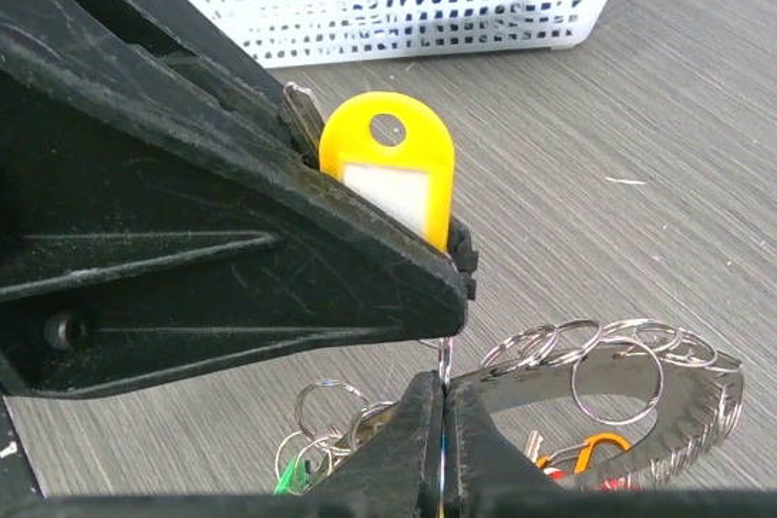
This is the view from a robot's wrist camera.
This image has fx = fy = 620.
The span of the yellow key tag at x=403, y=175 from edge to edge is 0.9 inches.
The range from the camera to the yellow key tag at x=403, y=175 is 4.0 inches.
